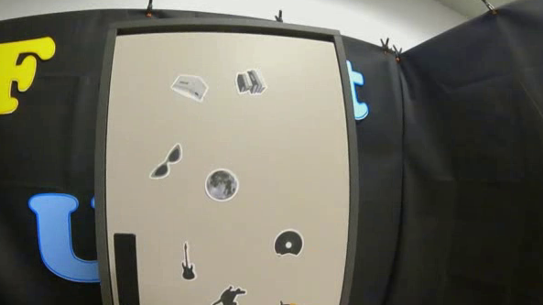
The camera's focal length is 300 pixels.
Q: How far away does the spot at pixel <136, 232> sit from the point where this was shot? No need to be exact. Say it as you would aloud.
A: Thirty-four centimetres.
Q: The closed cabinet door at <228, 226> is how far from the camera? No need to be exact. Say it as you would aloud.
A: Thirty-eight centimetres.
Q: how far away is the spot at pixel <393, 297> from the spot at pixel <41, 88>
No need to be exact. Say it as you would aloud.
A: One hundred sixty-five centimetres.
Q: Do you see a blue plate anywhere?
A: No.
